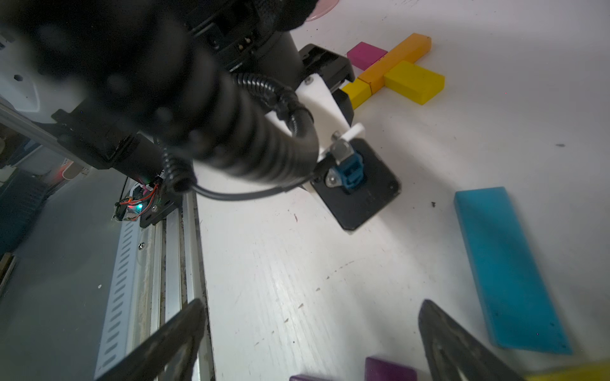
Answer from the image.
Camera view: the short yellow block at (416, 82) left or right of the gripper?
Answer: right
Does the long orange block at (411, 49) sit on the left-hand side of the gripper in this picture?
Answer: no
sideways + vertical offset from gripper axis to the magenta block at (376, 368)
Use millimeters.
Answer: right by 43, then down by 67
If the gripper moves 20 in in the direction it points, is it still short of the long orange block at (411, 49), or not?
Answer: no
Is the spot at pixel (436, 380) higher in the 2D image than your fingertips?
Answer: no
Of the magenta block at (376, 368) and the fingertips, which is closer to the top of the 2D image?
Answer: the fingertips
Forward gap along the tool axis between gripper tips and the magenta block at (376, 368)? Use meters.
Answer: 0.012
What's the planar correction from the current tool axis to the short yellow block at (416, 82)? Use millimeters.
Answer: right by 117, then up by 81
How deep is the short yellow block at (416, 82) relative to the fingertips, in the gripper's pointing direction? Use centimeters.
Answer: 19.4
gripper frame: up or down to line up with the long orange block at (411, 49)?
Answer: up
